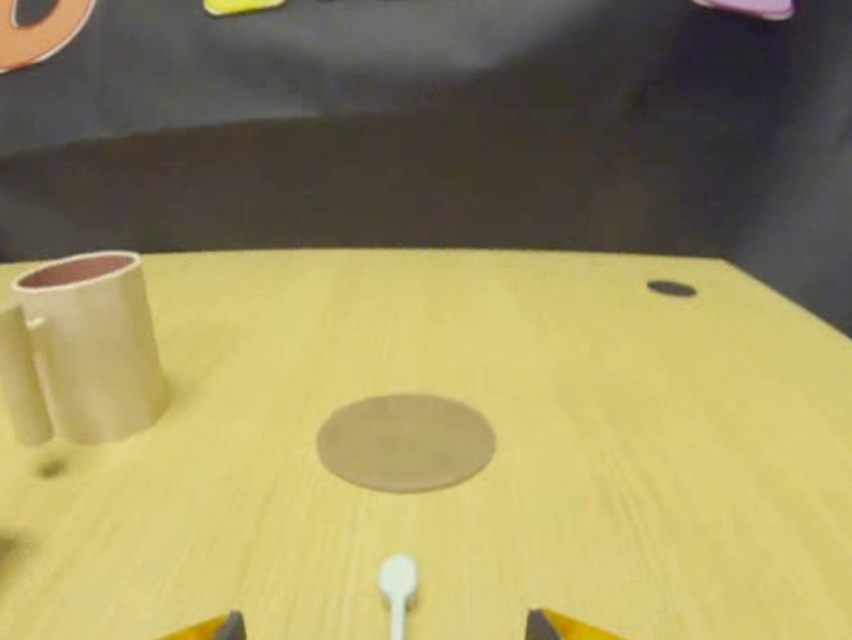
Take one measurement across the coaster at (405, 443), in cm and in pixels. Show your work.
Physical size: about 9.5 cm
Edge pixels: (317, 444), (495, 444)
Size in the image = 495 - 317 = 178 px
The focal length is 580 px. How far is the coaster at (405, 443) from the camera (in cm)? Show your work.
Depth = focal length * physical size / size in the image = 580 * 9.5 / 178 = 31.0 cm
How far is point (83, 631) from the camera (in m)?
0.176
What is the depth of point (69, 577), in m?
0.201
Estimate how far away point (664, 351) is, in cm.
42.0
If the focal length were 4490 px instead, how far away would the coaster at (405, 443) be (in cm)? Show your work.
Depth = focal length * physical size / size in the image = 4490 * 9.5 / 178 = 239.6 cm
